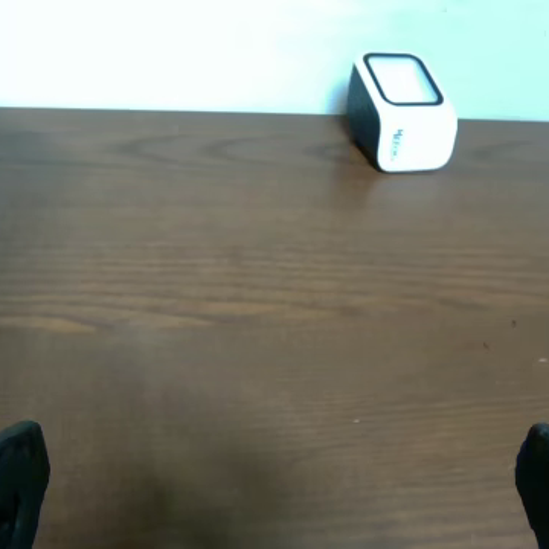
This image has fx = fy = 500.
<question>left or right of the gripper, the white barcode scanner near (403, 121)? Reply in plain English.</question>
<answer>The answer is right.</answer>
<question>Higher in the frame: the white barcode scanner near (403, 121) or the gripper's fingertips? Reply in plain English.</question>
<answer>In the frame, the white barcode scanner near (403, 121) appears higher than the gripper's fingertips.</answer>
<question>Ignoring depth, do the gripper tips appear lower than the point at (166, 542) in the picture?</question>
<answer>No.</answer>
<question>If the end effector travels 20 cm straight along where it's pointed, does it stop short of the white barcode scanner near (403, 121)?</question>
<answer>Yes.</answer>
